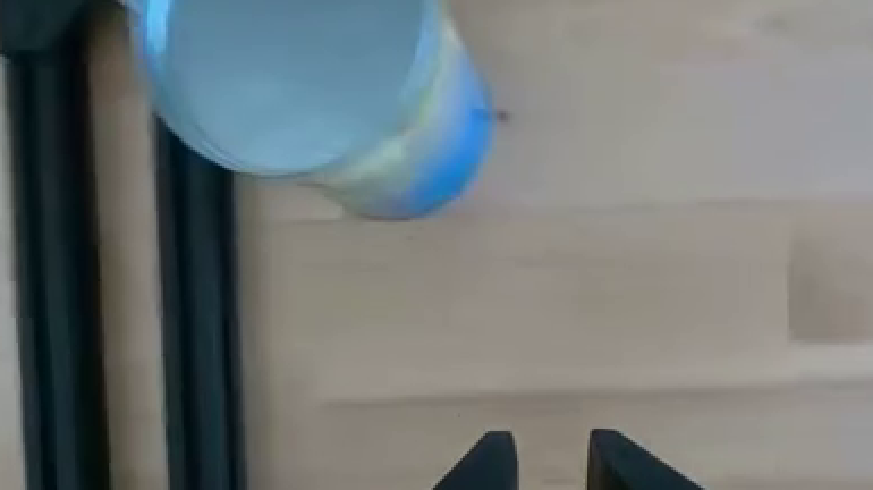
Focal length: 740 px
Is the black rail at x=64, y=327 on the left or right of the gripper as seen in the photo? Left, as far as I can tell.
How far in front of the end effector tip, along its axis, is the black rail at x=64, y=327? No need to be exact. Looks like 145 millimeters.
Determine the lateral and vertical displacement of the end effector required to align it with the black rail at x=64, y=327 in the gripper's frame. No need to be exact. Shift 156 millimeters to the left and 30 millimeters down.
